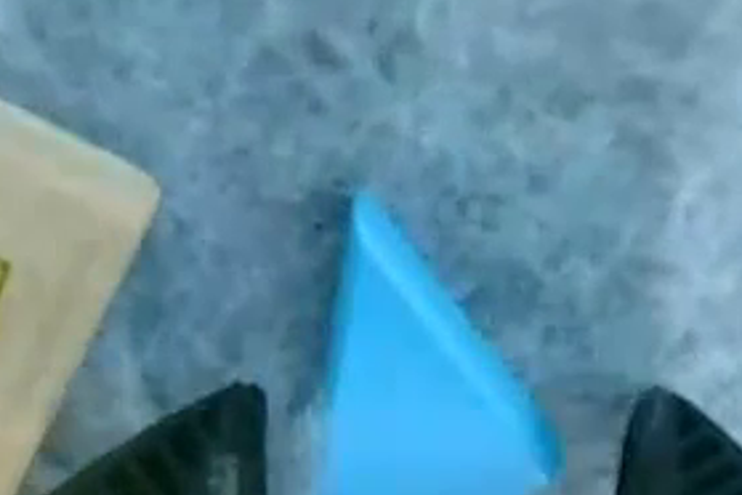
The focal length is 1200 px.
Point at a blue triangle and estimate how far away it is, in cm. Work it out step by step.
Location: (437, 437)
Opposite edges: (328, 404), (557, 440)
Size in pixels = sqrt((557 - 328)**2 + (440 - 404)**2) = 232 px
Real size ~ 2.4 cm
Depth = focal length * real size / size in pixels = 1200 * 2.4 / 232 = 12.4 cm
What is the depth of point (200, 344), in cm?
12.3
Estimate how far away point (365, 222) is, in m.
0.111
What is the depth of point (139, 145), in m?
0.115
